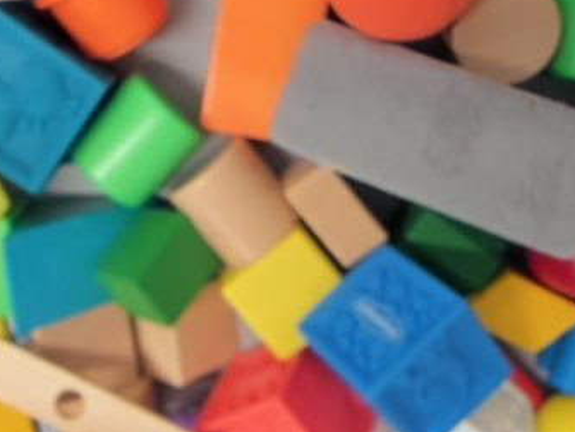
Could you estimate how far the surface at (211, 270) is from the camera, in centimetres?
39.2 centimetres.

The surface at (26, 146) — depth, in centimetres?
34.6 centimetres.

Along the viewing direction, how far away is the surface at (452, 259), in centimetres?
38.4 centimetres.

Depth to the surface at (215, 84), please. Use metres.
0.375 metres.

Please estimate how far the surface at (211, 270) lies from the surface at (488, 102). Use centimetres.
14.0 centimetres.

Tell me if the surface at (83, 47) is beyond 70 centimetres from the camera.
Nope.

